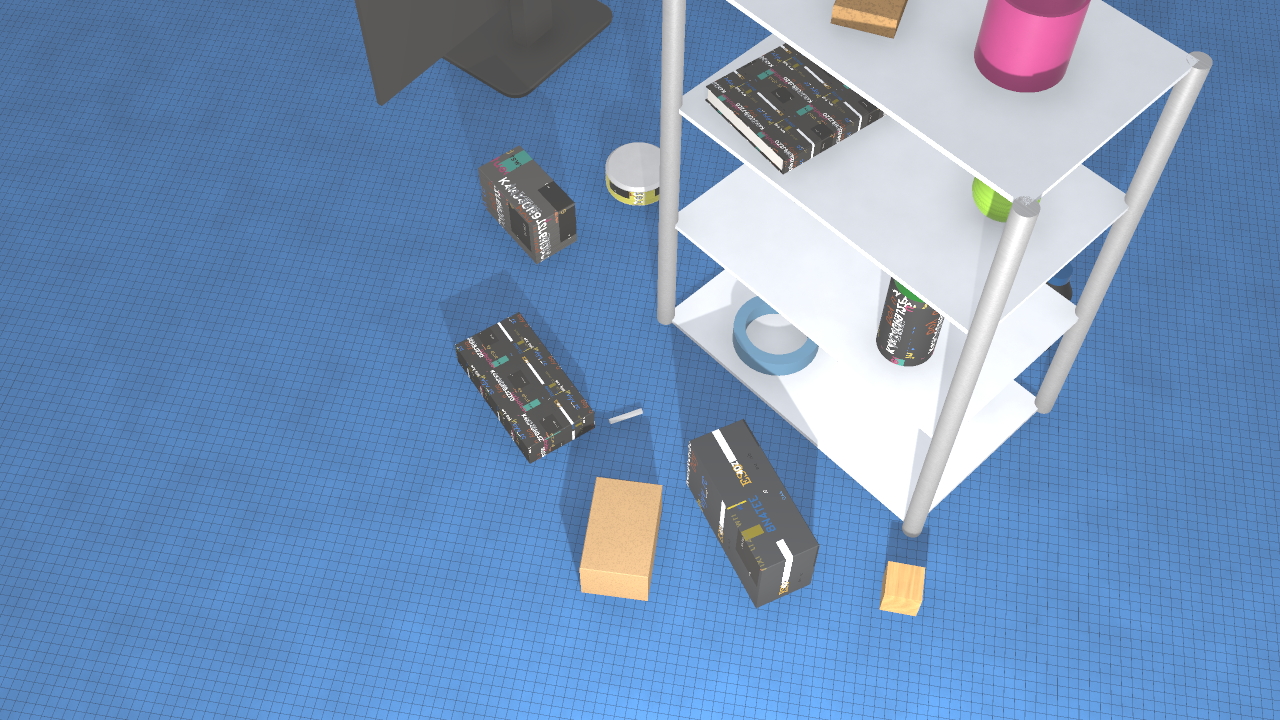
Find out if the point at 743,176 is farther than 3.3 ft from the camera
Yes.

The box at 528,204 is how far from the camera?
5.6 ft.

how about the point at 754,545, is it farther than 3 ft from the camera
Yes.

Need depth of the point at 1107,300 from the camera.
5.6 ft.

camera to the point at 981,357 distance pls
4.1 ft.

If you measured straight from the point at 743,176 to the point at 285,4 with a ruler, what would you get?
2.7 ft.

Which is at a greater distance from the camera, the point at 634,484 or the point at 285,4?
The point at 285,4.

